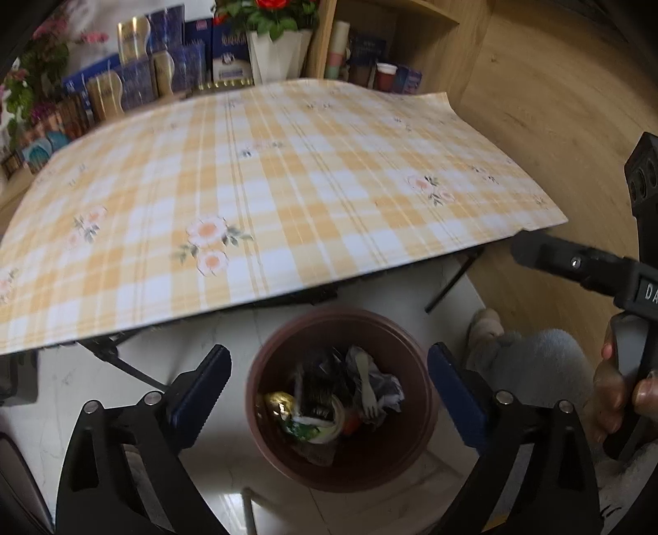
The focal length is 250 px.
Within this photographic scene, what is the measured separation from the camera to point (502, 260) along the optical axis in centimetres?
72.0

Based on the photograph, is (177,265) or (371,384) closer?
(177,265)

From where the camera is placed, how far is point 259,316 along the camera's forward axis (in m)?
0.697

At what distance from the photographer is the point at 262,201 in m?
0.244

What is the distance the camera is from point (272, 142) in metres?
0.317

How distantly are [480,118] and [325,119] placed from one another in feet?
2.053

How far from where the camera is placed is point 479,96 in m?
0.587

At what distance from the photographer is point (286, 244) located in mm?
217

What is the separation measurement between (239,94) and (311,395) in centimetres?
63.1

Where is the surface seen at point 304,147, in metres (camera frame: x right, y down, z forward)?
(-0.031, -0.173, 0.317)

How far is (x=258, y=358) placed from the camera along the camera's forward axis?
0.305m

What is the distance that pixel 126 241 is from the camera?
0.191 meters

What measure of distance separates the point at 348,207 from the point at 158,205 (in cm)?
20.8

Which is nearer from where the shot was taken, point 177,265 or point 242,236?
point 177,265

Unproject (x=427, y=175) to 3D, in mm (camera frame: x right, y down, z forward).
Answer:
(146, -144, 330)

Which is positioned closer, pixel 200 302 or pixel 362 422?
pixel 200 302

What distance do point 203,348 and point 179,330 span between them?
0.321ft

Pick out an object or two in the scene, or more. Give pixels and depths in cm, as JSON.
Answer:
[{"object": "brown round trash bin", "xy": [341, 395], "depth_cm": 37.8}, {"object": "gold foil scrap", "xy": [278, 401], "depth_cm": 34.1}, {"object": "dark crumpled wrapper", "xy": [319, 389], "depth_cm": 37.6}]
